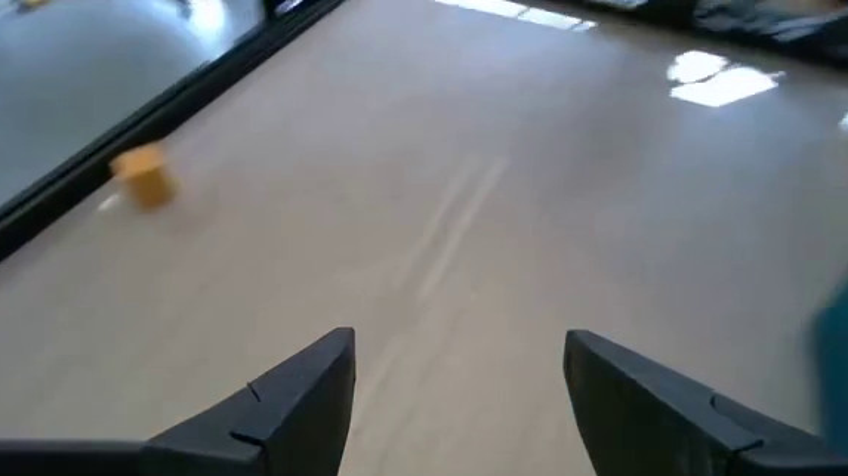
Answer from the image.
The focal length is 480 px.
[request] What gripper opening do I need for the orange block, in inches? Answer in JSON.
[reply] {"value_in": 1.4}
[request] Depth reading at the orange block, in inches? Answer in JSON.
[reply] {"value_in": 13.9}
